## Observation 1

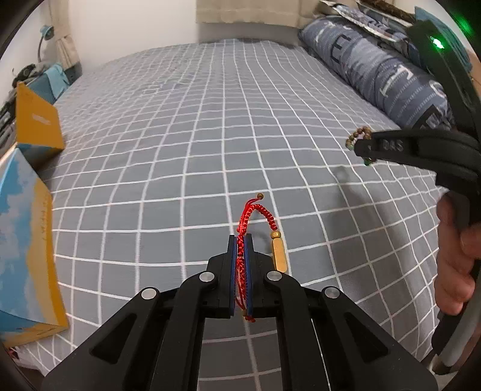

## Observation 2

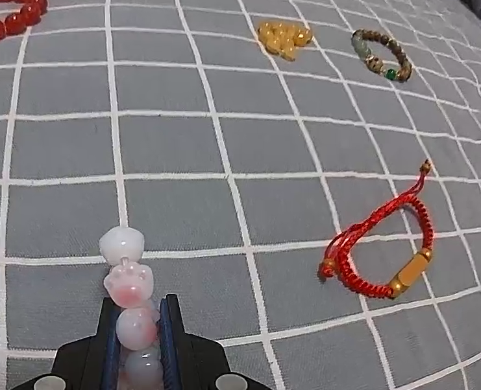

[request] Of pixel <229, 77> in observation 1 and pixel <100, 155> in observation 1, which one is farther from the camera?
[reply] Pixel <229, 77> in observation 1
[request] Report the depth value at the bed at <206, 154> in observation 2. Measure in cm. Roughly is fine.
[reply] Roughly 19 centimeters
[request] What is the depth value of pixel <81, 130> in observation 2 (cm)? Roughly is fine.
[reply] Roughly 17 centimeters
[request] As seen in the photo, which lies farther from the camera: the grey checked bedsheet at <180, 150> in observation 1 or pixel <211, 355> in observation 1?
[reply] The grey checked bedsheet at <180, 150> in observation 1
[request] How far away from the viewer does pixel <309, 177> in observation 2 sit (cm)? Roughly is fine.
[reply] Roughly 20 centimeters
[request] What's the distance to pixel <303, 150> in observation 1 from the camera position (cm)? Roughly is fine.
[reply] Roughly 27 centimeters
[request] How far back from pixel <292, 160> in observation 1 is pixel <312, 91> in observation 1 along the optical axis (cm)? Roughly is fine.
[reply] Roughly 21 centimeters
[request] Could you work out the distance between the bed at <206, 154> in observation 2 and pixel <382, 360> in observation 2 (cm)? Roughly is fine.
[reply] Roughly 12 centimeters
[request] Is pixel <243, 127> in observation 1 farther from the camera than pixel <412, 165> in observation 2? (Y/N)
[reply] Y
